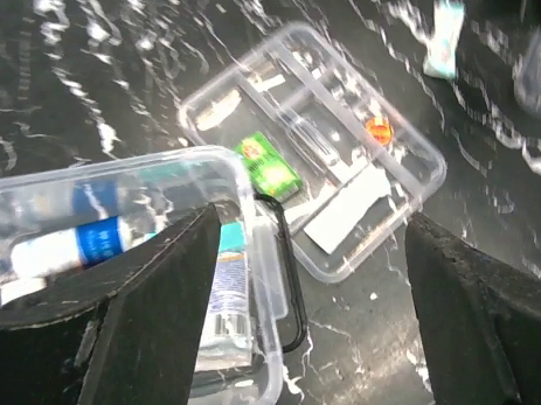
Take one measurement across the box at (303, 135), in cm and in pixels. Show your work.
Real size ~ 21.6 cm
Edges: (237, 64), (392, 231)
Size in the image = sqrt((392 - 237)**2 + (231 - 64)**2) = 228 px
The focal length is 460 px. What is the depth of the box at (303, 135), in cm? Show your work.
Distance from the camera = focal length * real size / size in the image = 460 * 21.6 / 228 = 43.6 cm
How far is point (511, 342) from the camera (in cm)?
7.0
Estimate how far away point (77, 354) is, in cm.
6.4
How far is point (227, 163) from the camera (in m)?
0.294
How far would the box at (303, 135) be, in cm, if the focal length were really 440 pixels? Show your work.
Distance from the camera = focal length * real size / size in the image = 440 * 21.6 / 228 = 41.7 cm
